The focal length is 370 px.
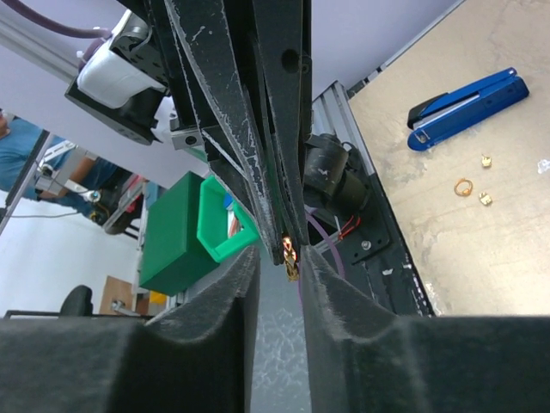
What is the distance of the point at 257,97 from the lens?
153 millimetres

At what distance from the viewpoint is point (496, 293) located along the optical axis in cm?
38.5

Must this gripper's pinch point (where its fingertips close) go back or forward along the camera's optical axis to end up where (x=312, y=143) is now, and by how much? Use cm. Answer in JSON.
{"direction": "forward", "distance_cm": 33.2}

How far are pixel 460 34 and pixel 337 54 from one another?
0.219 meters

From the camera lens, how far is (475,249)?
1.376ft

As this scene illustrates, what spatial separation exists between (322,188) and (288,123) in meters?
0.328

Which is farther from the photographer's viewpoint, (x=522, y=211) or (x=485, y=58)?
(x=485, y=58)

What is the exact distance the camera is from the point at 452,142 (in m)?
0.501

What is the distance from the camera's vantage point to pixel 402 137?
0.572 m

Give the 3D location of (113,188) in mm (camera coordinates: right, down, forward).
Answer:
(-721, -82, 1677)

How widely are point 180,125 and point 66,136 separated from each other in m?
0.747

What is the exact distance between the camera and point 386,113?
62.1 cm

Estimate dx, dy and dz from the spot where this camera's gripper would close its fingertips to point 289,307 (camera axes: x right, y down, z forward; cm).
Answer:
(2.1, 14.3, 44.1)

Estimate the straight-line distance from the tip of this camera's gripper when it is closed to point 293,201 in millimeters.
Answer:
20

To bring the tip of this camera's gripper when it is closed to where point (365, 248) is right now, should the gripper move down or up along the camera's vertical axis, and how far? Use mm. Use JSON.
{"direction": "down", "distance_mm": 41}

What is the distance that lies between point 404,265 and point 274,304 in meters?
0.236

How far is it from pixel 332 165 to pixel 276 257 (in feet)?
1.128

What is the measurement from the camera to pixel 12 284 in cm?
224.9

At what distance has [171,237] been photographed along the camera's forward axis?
79.9 centimetres

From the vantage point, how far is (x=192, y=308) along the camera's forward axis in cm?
8.3

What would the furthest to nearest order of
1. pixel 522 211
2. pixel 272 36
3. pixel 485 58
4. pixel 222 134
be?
pixel 485 58 > pixel 522 211 > pixel 222 134 > pixel 272 36

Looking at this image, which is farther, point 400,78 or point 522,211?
point 400,78

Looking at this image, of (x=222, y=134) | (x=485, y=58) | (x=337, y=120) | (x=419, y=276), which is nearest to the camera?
(x=222, y=134)

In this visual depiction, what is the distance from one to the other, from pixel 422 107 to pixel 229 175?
430 mm

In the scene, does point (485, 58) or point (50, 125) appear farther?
point (50, 125)

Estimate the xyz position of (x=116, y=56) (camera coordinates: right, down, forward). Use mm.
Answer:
(-143, -136, 341)

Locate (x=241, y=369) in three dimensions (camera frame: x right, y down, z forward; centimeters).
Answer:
(-0.7, 3.4, 7.7)
